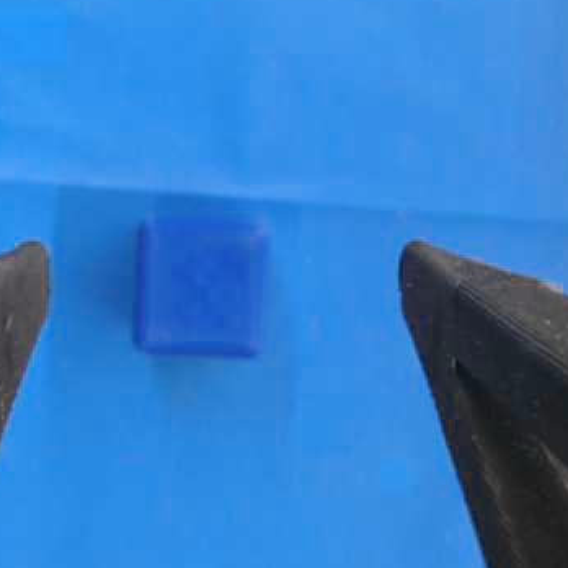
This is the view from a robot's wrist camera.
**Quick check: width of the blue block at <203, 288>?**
3.7 centimetres.

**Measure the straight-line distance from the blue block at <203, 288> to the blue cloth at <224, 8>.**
9.6 centimetres.

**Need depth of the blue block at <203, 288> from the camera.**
30.3 centimetres.

